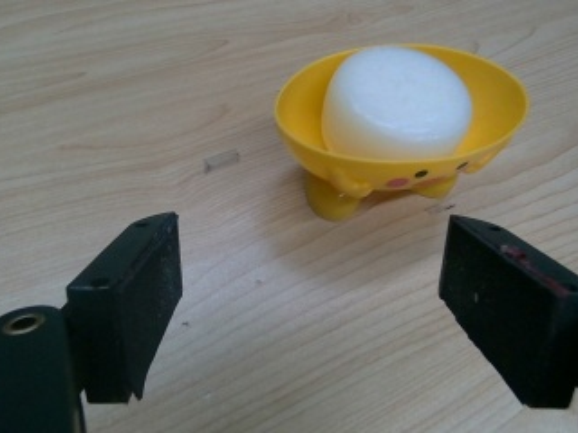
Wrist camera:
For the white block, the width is 0.06 m.
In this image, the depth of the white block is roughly 0.17 m.
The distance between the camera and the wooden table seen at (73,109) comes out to 0.23 m.
